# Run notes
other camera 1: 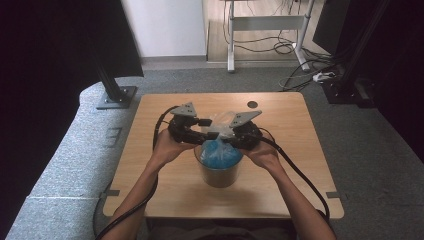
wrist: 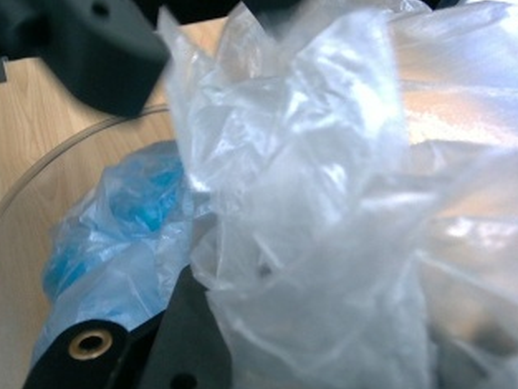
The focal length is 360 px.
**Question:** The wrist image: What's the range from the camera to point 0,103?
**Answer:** 14.0 in

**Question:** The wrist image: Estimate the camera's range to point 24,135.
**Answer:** 13.1 in

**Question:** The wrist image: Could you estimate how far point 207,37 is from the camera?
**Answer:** 19.2 in

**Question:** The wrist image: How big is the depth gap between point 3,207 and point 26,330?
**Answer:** 1.9 in

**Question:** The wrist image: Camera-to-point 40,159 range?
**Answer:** 12.6 in

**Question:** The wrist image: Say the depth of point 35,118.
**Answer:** 13.8 in

